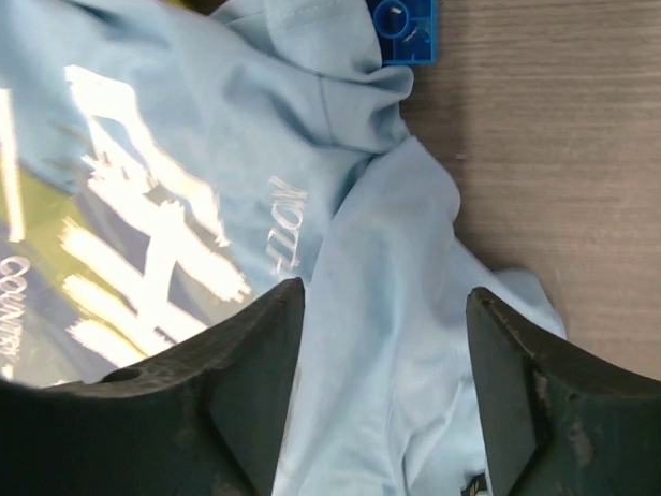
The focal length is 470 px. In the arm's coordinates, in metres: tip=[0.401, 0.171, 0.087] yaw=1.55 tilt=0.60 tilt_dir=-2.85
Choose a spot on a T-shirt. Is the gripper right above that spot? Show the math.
T-shirt: pixel (182, 162)
Going straight down, the gripper lands at: (403, 255)
Gap right in the picture ≈ -0.096 m
Gap up in the picture ≈ 0.031 m
Picture right, in the arm's axes = (cos(yaw), sin(yaw)) = (cos(1.55), sin(1.55)) = (0.021, 1.000)
Picture up, in the arm's axes = (-sin(yaw), cos(yaw)) = (-1.000, 0.021)
Move = gap right × picture right + gap up × picture up = -0.096 × (0.021, 1.000) + 0.031 × (-1.000, 0.021) = (-0.033, -0.095) m
New position = tip + move = (0.401, 0.171) + (-0.033, -0.095) = (0.368, 0.076) m
Length of the move = √((-0.033)² + (-0.095)²) = 0.101 m
Lined up (within 0.02 m)? 0.101 ≥ 0.02, so no
